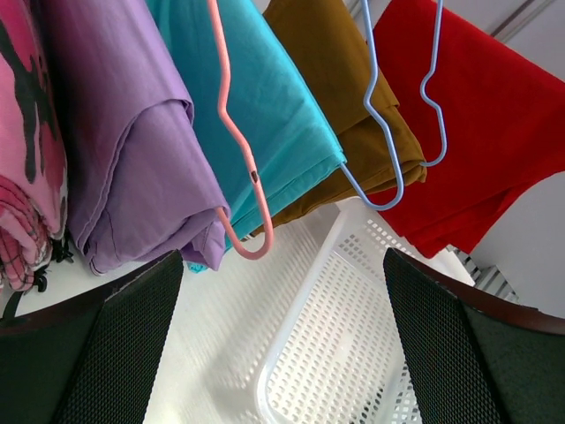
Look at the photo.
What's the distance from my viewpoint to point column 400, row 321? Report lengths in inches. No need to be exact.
about 5 inches
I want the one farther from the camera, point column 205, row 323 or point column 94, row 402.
point column 205, row 323
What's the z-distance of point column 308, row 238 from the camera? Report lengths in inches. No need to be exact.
about 23 inches
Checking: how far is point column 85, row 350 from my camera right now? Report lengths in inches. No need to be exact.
about 3 inches
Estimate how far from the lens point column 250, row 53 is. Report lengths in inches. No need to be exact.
about 11 inches
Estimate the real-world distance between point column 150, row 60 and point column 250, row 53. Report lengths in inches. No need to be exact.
about 4 inches
